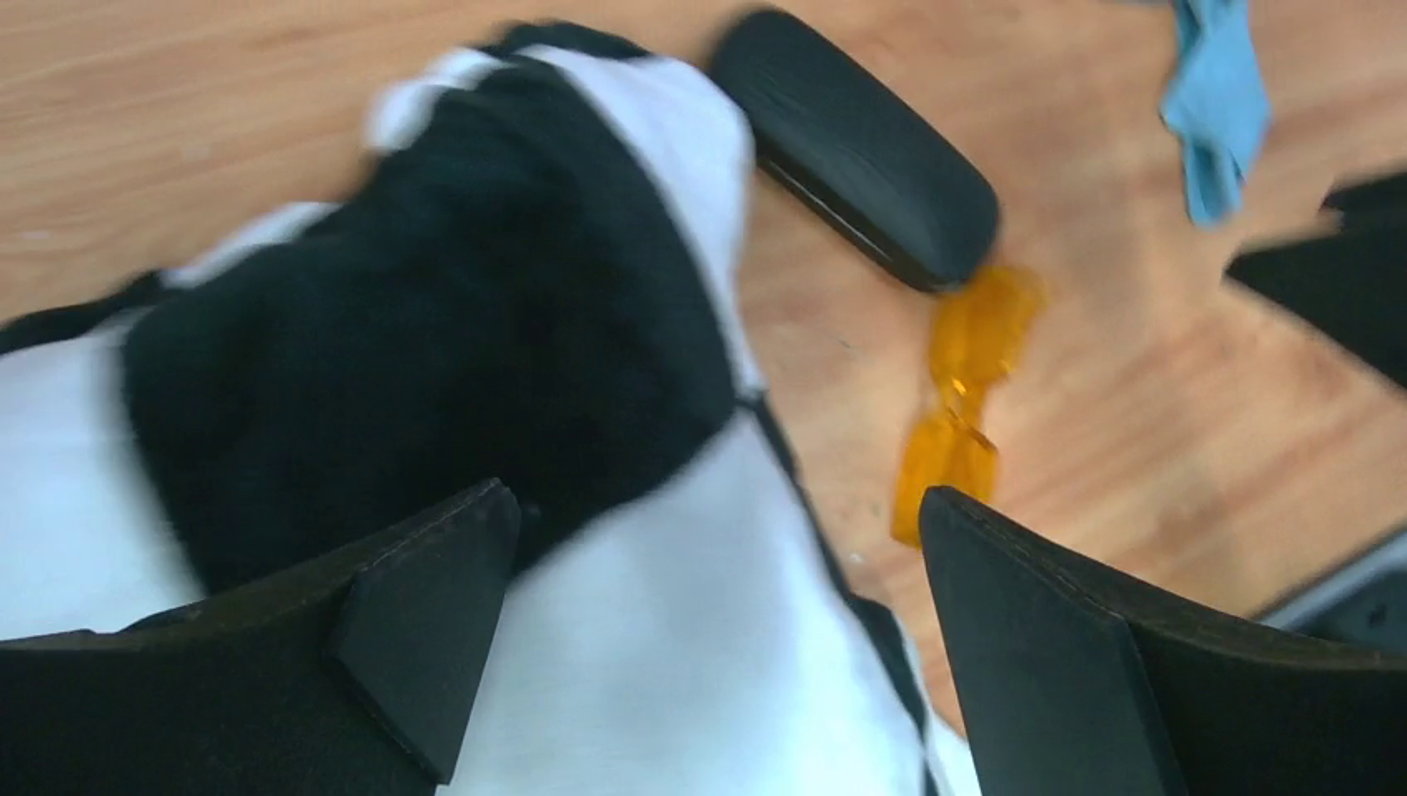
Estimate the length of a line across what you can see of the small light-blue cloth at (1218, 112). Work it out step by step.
Real span ≈ 5.8 cm
Edge pixels: (1162, 112), (1270, 112)
Span in the image = 1270 - 1162 = 108 px
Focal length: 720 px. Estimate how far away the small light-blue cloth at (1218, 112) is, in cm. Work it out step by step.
Depth = focal length · real span / span in the image = 720 · 5.8 / 108 = 38.7 cm
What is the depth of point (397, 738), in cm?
9.7
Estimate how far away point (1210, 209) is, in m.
0.400
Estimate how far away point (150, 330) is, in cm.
15.2
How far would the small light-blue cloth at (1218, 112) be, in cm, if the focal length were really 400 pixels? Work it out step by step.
Depth = focal length · real span / span in the image = 400 · 5.8 / 108 = 21.5 cm
